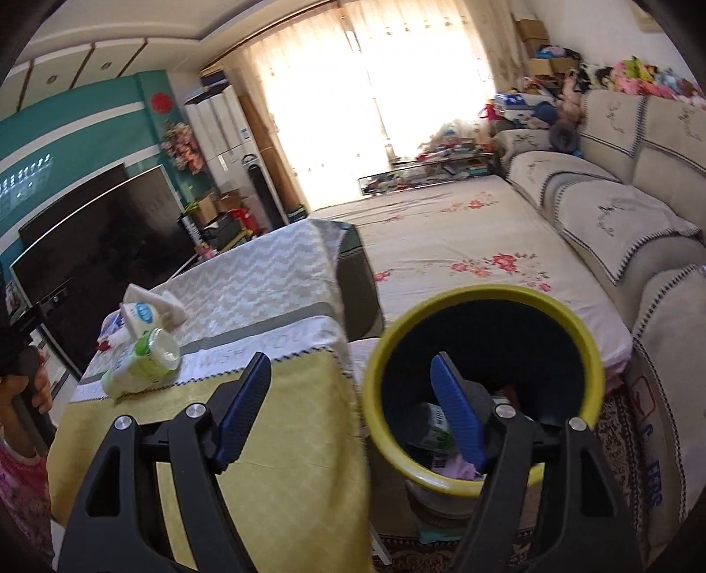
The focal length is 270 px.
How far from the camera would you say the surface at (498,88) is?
roughly 68.9in
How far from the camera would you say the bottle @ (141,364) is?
roughly 9.1in
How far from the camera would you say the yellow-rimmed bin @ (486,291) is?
roughly 11.2in
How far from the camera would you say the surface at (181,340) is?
roughly 12.9in
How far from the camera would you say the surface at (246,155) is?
roughly 83.9in
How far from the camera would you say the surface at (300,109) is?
roughly 90.0in
